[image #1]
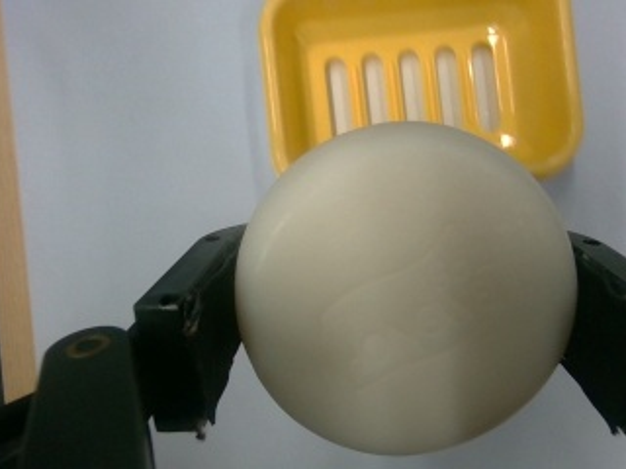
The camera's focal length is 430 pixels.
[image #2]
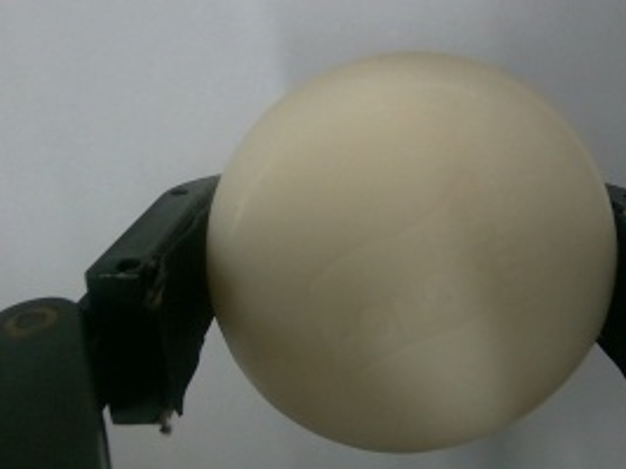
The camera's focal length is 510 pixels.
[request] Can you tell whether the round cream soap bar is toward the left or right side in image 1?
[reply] right
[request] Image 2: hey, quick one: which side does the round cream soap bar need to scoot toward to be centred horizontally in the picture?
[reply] left
